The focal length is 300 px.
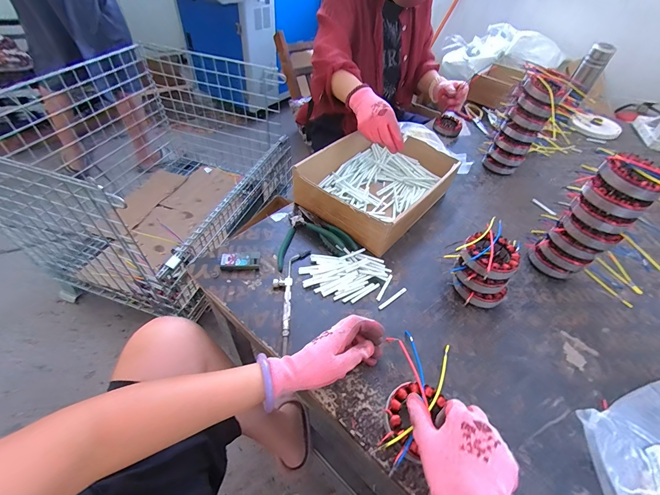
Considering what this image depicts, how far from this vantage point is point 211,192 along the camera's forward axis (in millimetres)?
1320

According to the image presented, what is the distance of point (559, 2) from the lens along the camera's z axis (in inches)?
55.10

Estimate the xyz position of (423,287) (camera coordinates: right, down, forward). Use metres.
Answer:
(0.168, 0.073, 0.543)

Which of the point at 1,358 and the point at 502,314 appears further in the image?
the point at 1,358

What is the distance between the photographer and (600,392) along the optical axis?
17.41 inches

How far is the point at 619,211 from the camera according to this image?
466 mm

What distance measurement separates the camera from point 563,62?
1.259 metres

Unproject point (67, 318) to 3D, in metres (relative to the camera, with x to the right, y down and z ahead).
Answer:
(-0.923, 0.251, 1.056)

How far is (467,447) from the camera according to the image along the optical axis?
28.1 centimetres

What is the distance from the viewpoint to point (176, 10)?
1.482m

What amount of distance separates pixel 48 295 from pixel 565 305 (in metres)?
1.518

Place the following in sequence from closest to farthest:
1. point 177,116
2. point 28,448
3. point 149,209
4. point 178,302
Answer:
point 28,448
point 178,302
point 149,209
point 177,116

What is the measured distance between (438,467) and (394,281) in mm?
304

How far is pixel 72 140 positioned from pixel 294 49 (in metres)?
0.869

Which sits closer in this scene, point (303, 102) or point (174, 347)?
point (174, 347)

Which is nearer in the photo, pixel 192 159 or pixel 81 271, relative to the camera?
pixel 81 271

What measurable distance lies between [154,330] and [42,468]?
0.705ft

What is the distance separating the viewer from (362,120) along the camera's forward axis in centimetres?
65.3

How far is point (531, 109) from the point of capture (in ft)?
2.310

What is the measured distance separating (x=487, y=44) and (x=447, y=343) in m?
1.423

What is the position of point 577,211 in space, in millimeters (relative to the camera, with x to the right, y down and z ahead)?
(419, -61, 510)

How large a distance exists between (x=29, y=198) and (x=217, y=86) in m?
0.706

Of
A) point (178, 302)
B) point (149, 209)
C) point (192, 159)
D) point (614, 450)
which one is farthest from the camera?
point (192, 159)
